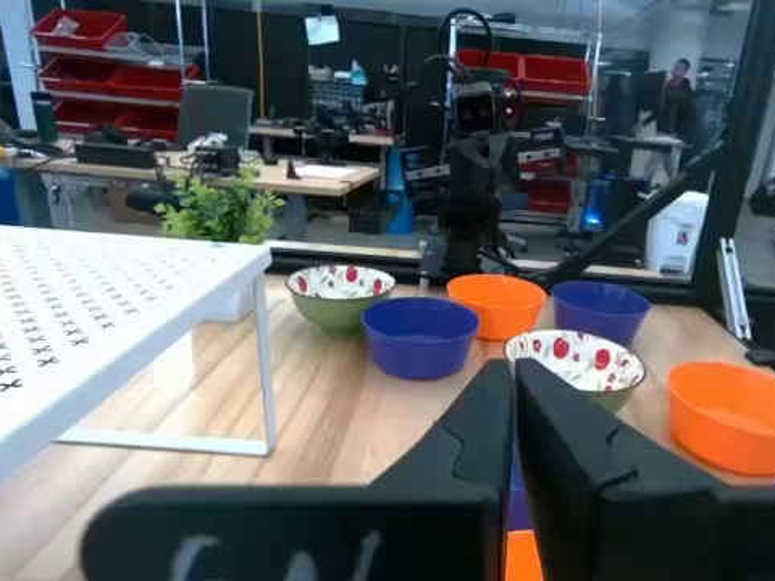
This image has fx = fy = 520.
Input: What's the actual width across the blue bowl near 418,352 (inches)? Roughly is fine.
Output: 4 inches.
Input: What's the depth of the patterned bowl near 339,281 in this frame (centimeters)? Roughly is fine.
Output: 64 centimeters.
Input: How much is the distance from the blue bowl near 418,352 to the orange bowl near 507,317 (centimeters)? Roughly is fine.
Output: 14 centimeters.
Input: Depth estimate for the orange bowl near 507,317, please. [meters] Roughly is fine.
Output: 0.59 meters.
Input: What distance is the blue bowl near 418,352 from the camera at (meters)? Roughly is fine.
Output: 0.49 meters.
